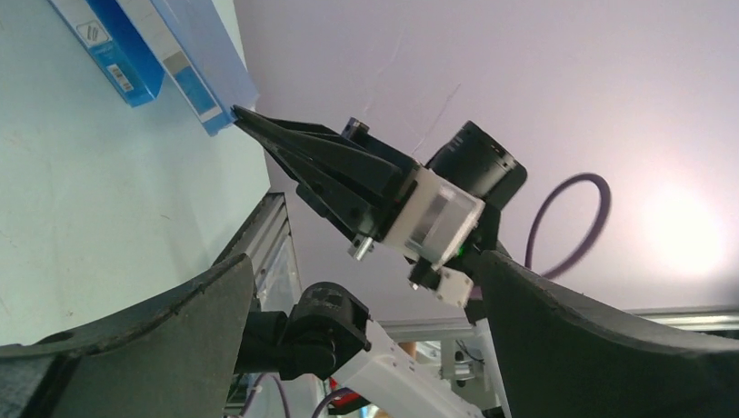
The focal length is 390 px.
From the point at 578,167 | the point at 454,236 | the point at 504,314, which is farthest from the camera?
the point at 578,167

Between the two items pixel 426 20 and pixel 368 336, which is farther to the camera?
pixel 426 20

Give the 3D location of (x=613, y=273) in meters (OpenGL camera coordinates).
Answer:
(0.454, -0.121, -0.722)

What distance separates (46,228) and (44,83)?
0.085 m

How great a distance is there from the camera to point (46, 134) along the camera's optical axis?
22.4cm

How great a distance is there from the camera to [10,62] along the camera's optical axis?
0.677 feet

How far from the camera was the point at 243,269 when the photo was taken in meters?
0.136

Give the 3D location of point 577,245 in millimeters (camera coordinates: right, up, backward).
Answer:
(375, -66, -701)

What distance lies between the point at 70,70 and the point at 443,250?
256 mm

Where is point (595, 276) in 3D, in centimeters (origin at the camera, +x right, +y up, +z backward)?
(42.3, -12.7, -72.5)

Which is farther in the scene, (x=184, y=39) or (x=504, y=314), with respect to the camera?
(x=184, y=39)

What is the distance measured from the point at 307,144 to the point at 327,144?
0.046 ft

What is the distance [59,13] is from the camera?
239 millimetres

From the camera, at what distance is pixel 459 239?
0.729 ft

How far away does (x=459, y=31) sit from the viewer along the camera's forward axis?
0.568 meters

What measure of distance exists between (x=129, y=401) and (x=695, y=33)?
76.0cm

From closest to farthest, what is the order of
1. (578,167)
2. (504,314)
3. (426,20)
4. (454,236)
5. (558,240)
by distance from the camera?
(504,314), (454,236), (426,20), (578,167), (558,240)

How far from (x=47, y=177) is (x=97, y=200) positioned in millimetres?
38

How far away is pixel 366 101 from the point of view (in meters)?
0.613

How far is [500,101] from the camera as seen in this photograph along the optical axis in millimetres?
606

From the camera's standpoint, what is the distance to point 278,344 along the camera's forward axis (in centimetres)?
37.7

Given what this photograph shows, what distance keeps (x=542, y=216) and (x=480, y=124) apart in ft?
0.668
